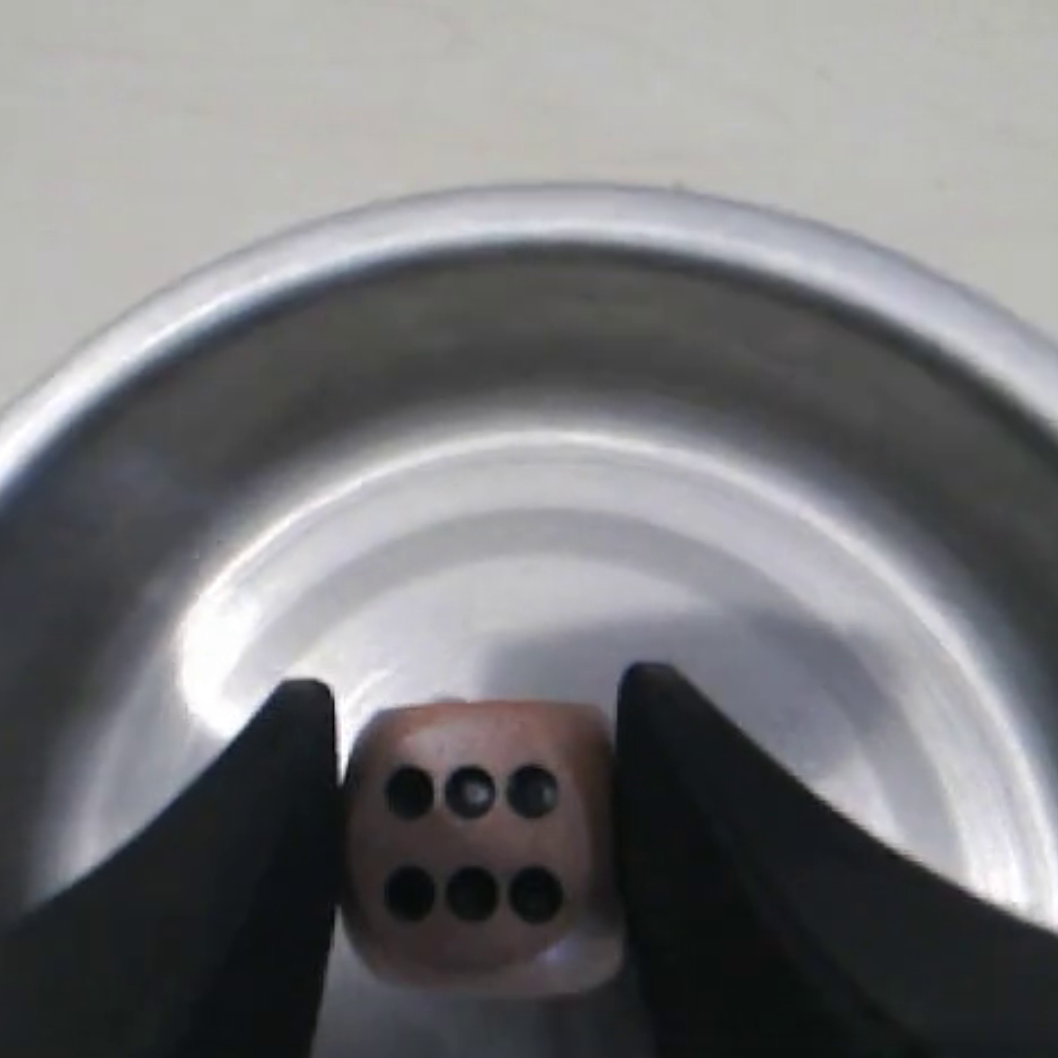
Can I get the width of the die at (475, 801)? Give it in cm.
Something like 2.6cm.

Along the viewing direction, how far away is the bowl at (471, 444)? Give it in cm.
17.1cm from the camera.

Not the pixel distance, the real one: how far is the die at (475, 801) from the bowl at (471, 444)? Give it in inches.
~2.8in

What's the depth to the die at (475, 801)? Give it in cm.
The die at (475, 801) sits about 11.3cm away.

